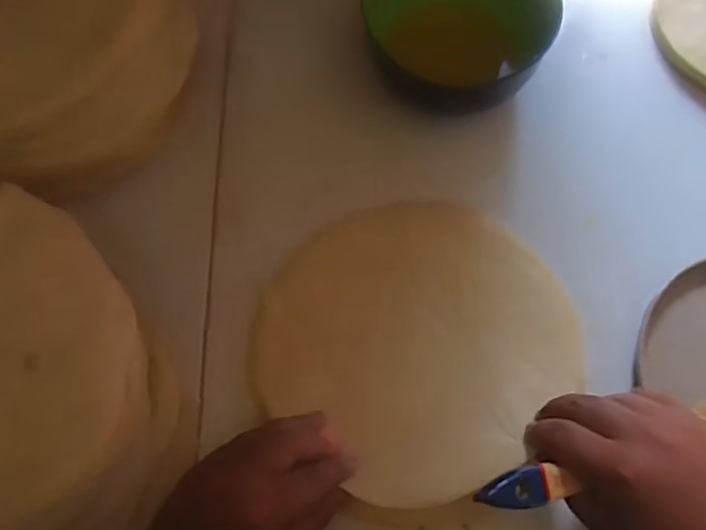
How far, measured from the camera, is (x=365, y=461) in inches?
16.21

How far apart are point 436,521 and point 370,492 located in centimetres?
5.9

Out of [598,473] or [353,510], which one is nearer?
[598,473]

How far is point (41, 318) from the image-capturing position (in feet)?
1.21

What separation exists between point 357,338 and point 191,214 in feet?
0.54

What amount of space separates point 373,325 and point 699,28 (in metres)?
0.38

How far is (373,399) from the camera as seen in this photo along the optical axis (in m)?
0.44

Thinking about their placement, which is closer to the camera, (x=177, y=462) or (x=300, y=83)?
(x=177, y=462)

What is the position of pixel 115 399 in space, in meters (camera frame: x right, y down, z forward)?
(-0.138, 0.078, 0.370)

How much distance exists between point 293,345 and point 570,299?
0.21 m

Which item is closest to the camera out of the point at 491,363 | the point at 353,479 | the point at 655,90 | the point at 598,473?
the point at 598,473

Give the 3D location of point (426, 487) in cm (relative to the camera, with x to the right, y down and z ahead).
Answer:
(4.7, 14.1, 40.1)

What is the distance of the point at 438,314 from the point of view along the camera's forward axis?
1.493 feet

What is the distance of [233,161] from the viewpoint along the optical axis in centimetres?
51.8

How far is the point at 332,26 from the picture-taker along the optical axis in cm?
55.3

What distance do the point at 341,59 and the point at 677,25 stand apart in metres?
0.29

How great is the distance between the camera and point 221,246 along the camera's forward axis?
1.620ft

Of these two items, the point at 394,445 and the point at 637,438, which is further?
the point at 394,445

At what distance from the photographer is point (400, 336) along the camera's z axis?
1.482 feet

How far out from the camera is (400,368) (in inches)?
17.51

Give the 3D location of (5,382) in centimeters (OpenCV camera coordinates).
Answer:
(-19.6, 6.6, 35.9)

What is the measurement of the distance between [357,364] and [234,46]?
0.987 feet

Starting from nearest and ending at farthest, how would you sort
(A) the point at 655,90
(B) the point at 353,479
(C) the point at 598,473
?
(C) the point at 598,473, (B) the point at 353,479, (A) the point at 655,90
